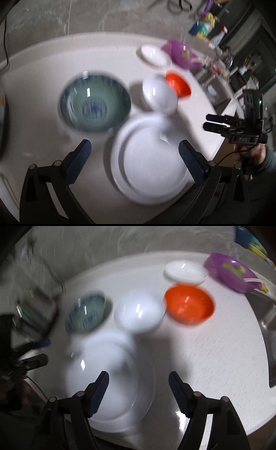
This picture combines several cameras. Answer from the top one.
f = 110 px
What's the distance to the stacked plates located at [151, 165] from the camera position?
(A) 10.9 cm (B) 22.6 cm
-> (B)
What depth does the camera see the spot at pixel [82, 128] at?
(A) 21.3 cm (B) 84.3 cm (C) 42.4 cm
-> (A)
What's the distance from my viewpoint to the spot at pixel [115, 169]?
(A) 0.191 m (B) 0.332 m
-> (A)
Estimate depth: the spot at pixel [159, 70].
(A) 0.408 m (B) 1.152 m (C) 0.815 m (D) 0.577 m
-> (A)
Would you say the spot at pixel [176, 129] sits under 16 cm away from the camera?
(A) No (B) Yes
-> (A)
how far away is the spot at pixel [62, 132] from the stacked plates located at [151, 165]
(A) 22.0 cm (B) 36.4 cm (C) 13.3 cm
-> (A)
